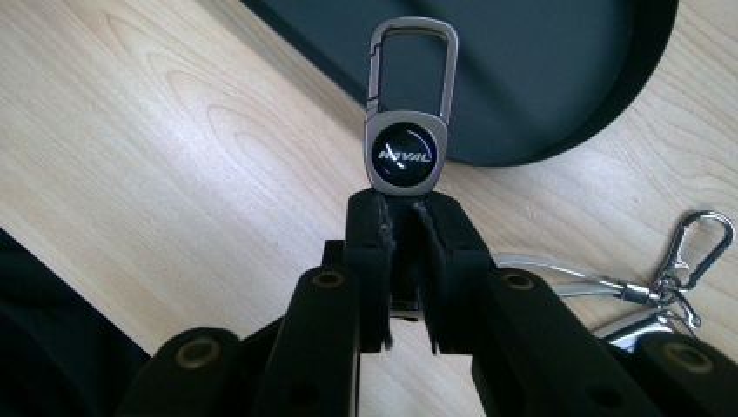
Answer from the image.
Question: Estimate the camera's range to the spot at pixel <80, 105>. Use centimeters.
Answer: 21.4 centimeters

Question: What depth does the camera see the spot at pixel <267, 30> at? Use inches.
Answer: 8.1 inches

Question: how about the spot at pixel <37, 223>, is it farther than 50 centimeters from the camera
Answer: No

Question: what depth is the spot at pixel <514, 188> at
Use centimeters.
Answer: 20.7 centimeters

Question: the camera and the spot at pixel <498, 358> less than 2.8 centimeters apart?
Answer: No

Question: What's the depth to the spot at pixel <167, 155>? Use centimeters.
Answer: 21.4 centimeters

